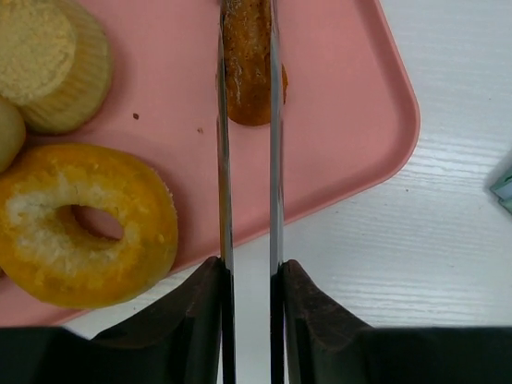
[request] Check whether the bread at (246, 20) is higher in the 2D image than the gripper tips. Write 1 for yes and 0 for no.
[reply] 1.
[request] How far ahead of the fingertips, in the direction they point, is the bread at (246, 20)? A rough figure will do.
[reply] About 10 cm along the axis.
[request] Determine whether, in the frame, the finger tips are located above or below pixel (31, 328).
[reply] In the frame, the finger tips are above pixel (31, 328).
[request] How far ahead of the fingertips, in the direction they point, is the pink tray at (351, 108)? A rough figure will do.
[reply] About 10 cm along the axis.
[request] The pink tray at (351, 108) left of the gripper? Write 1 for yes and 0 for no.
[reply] 0
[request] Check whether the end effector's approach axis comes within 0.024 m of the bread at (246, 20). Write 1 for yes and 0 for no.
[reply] 0
